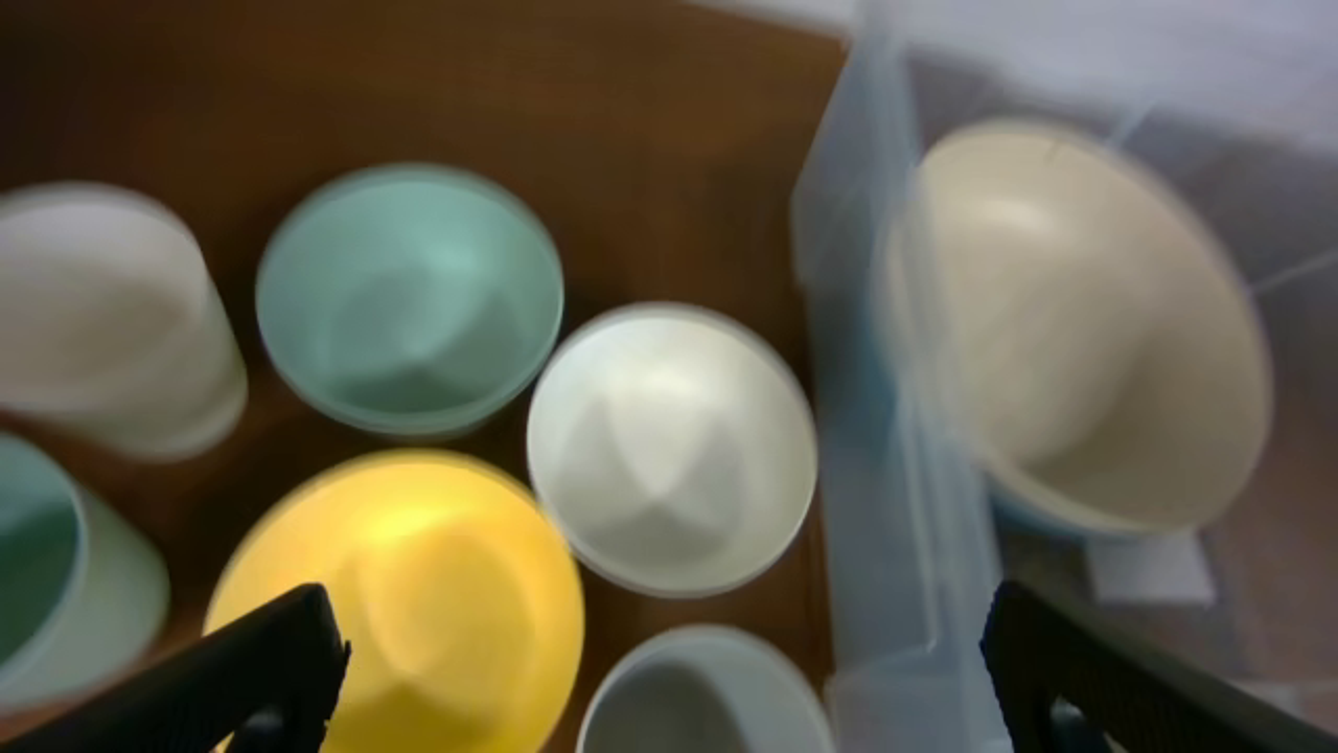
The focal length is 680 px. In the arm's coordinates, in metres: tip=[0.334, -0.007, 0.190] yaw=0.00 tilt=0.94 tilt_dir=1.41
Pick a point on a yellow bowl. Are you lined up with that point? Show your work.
Yellow bowl: at (414, 530)
Where the gripper would land, going straight down: (573, 677)
Gap right in the picture ~ -0.065 m
Gap up in the picture ~ 0.056 m
Picture right, in the arm's axes = (cos(yaw), sin(yaw)) = (cos(0.00), sin(0.00)) = (1.000, 0.000)
Picture up, in the arm's axes = (-sin(yaw), cos(yaw)) = (0.000, 1.000)
Move = gap right * picture right + gap up * picture up = -0.065 * (1.000, 0.000) + 0.056 * (0.000, 1.000) = (-0.065, 0.056) m
Goal = tip + move = (0.334, -0.007) + (-0.065, 0.056) = (0.269, 0.049) m
Length of the move = sqrt((-0.065)**2 + 0.056**2) = 0.086 m
Lined up (within 0.02 m)? 0.086 >= 0.02, so no
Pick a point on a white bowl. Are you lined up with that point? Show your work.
White bowl: at (672, 442)
Where the gripper would land, going straight down: (573, 677)
Gap right in the picture ~ 0.043 m
Gap up in the picture ~ 0.106 m
Picture right, in the arm's axes = (cos(yaw), sin(yaw)) = (cos(0.00), sin(0.00)) = (1.000, 0.000)
Picture up, in the arm's axes = (-sin(yaw), cos(yaw)) = (0.000, 1.000)
Move = gap right * picture right + gap up * picture up = 0.043 * (1.000, 0.000) + 0.106 * (0.000, 1.000) = (0.043, 0.106) m
Goal = tip + move = (0.334, -0.007) + (0.043, 0.106) = (0.377, 0.099) m
Length of the move = sqrt(0.043**2 + 0.106**2) = 0.114 m
Lined up (within 0.02 m)? 0.114 >= 0.02, so no
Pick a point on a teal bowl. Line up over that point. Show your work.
Teal bowl: at (410, 268)
Where the gripper would land, going straight down: (573, 677)
Gap right in the picture ~ -0.089 m
Gap up in the picture ~ 0.185 m
Picture right, in the arm's axes = (cos(yaw), sin(yaw)) = (cos(0.00), sin(0.00)) = (1.000, 0.000)
Picture up, in the arm's axes = (-sin(yaw), cos(yaw)) = (0.000, 1.000)
Move = gap right * picture right + gap up * picture up = -0.089 * (1.000, 0.000) + 0.185 * (0.000, 1.000) = (-0.089, 0.185) m
Goal = tip + move = (0.334, -0.007) + (-0.089, 0.185) = (0.245, 0.178) m
Length of the move = sqrt((-0.089)**2 + 0.185**2) = 0.205 m
Lined up before the move (within 0.02 m)? 0.205 >= 0.02, so no
